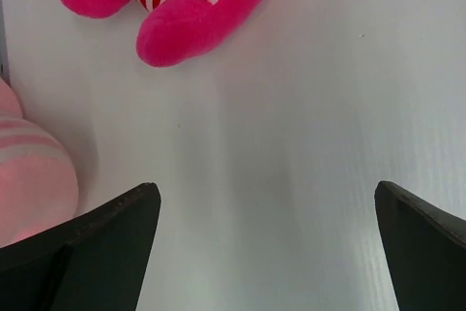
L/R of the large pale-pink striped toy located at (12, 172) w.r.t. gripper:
left
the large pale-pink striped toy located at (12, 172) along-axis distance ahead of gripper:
1.5in
